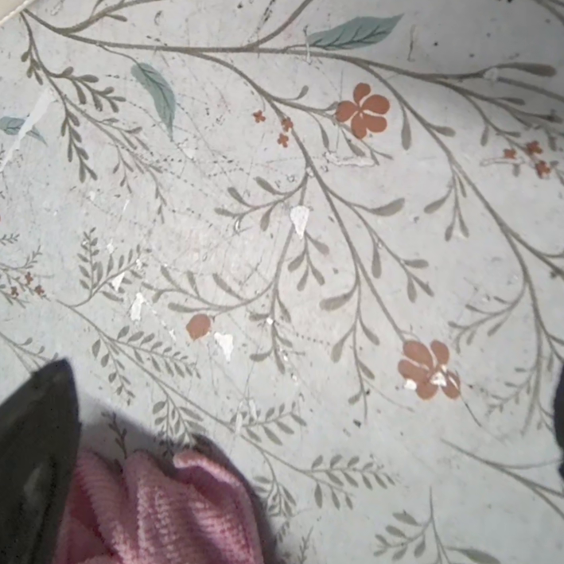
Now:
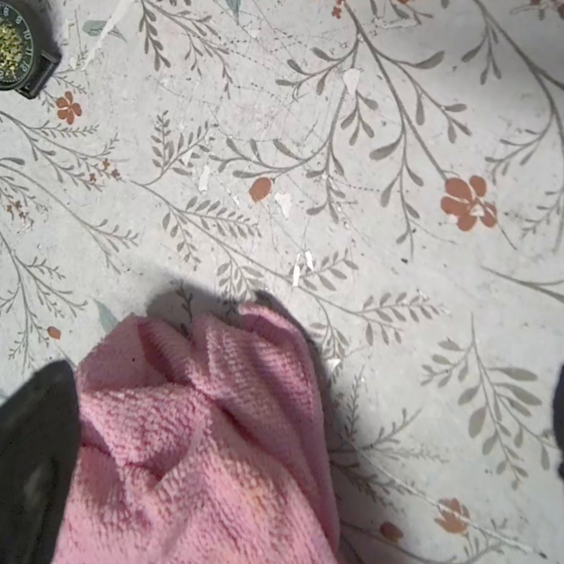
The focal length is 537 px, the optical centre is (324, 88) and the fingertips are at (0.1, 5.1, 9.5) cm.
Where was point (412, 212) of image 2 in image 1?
[366, 372]
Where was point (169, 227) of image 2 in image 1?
[100, 355]
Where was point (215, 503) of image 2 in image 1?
out of view
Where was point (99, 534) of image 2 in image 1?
out of view
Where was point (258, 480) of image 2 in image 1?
out of view
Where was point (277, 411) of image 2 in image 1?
out of view
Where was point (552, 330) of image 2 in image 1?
[518, 516]
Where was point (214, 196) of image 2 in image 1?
[148, 328]
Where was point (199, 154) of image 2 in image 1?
[131, 280]
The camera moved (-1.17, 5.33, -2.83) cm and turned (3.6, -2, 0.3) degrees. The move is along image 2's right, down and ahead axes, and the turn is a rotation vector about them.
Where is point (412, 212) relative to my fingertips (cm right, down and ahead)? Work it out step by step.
In image 1: (366, 372)
Lens distortion: small
Corrected for the turn = (366, 372) rotated by (-3.6, 2, -0.3) degrees = (388, 418)
Parallax in y = 418 - 212 = 206 px
Pixels from centre = 418 - 88 = 330 px
Depth = (focal length * move down - pixels from centre * move ahead) / parallax = (537 * 5.33 - 330 * (-2.83)) / 206 = (2862.21 - (-933.9)) / 206 = 3796.11 / 206 = 18.4 cm
Right of the camera ≈ 3.0 cm
Down from the camera ≈ 4.0 cm
From the fingertips = (right, down, depth) - fingertips = (3.0, 4.0, 18.4) - (0.1, 5.1, 9.5) = (2.9, -1.1, 8.9) cm
Would the fingertips close on that exact spot? no
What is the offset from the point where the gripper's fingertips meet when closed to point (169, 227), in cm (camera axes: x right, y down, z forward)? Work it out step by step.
In image 1: (100, 355)
Lens distortion: small
Corrected for the turn = (100, 355) rotated by (-3.6, 2, -0.3) degrees = (116, 396)
Parallax in y = 396 - 227 = 169 px
Pixels from centre = 396 - 88 = 308 px
Depth = (focal length * move down - pixels from centre * move ahead) / parallax = (537 * 5.33 - 308 * (-2.83)) / 169 = (2862.21 - (-871.64)) / 169 = 3733.85 / 169 = 22.1 cm
Right of the camera ≈ -6.4 cm
Down from the camera ≈ 5.3 cm
From the fingertips = (right, down, depth) - fingertips = (-6.4, 5.3, 22.1) - (0.1, 5.1, 9.5) = (-6.5, 0.2, 12.6) cm
Would the fingertips close on that exact spot? no
